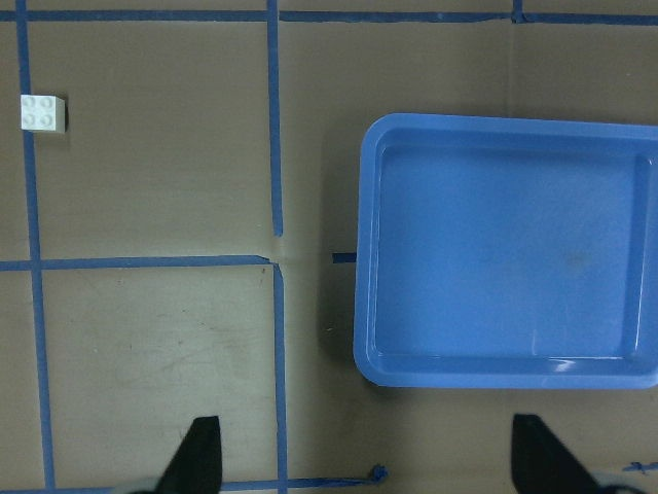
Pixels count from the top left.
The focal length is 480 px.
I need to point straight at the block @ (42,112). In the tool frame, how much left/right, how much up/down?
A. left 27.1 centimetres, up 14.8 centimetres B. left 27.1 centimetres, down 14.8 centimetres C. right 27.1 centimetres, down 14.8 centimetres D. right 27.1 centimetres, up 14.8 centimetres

A

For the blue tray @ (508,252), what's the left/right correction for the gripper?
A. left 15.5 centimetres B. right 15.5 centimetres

B

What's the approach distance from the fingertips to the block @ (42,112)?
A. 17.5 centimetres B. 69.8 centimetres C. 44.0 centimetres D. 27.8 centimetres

D

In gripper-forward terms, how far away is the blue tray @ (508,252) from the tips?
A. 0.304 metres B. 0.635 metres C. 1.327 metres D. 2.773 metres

A

